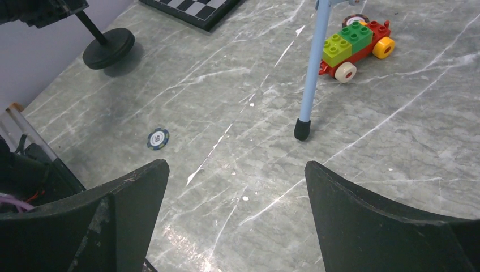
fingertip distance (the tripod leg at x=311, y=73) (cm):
18
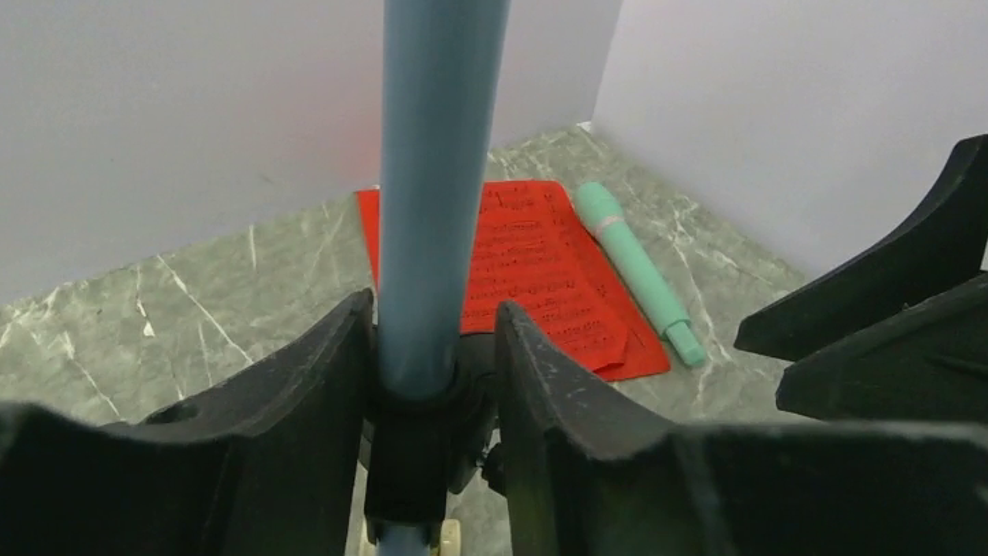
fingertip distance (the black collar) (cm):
3
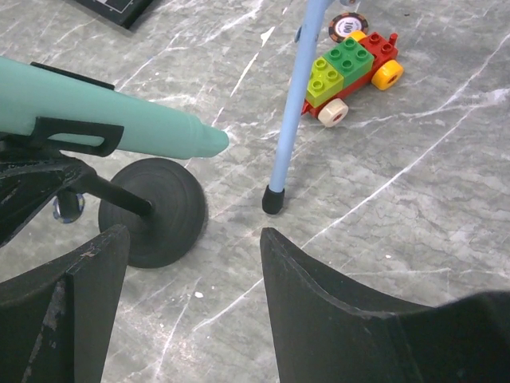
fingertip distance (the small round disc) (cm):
34
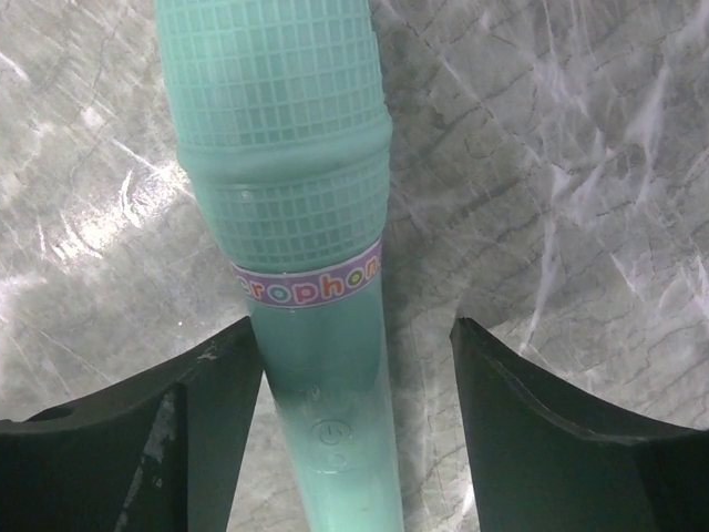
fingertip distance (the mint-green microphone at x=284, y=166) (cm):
7
